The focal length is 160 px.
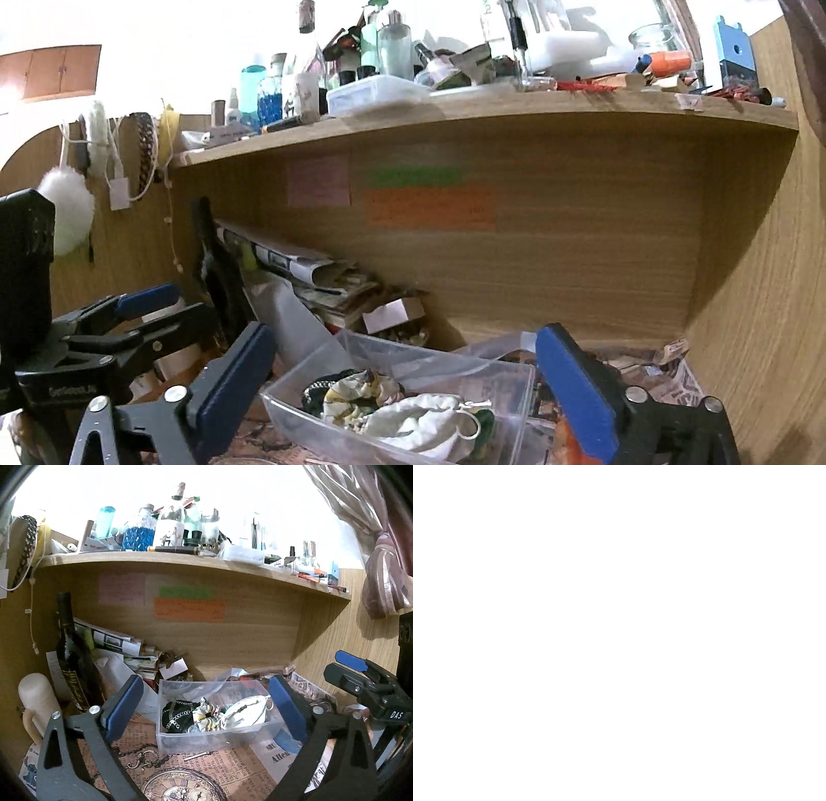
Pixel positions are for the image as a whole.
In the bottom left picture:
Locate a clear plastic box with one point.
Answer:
[165,739]

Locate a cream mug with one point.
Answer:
[39,703]

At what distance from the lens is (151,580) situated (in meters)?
0.406

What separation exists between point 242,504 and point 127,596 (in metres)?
0.449

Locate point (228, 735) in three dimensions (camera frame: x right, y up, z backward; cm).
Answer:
(3.9, -18.2, -23.5)

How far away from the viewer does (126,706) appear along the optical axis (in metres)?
0.077

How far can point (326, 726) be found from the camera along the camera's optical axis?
0.165ft

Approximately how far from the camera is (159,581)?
1.352ft

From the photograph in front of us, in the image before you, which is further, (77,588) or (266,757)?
(77,588)

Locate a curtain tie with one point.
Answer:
[382,574]

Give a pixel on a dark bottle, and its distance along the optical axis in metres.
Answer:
[72,656], 0.200 metres

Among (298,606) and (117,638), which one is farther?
(298,606)

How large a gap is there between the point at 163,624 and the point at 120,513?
38.8cm

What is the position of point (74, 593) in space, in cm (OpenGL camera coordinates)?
(-39.5, 11.6, -34.3)

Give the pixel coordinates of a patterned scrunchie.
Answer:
(207,717)

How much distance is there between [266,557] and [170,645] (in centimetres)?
35.4

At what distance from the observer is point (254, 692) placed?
0.416m

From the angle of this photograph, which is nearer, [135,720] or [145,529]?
[145,529]

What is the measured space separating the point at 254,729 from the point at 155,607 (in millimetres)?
388

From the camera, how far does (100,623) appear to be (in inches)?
15.69

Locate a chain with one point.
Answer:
[178,716]

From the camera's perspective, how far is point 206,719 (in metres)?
0.255

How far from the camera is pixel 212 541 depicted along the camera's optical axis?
262mm
